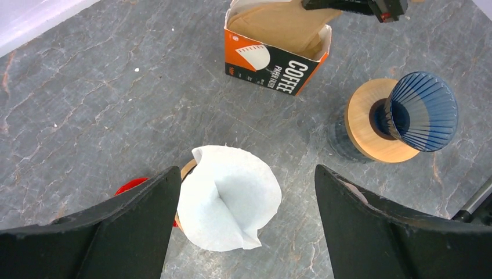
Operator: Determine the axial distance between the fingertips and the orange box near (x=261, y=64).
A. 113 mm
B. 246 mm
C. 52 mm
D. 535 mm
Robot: B. 246 mm
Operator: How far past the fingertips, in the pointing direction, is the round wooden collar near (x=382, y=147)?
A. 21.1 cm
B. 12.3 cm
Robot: B. 12.3 cm
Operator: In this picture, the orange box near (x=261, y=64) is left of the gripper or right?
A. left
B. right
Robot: B. right
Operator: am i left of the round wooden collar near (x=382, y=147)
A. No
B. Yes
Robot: B. Yes
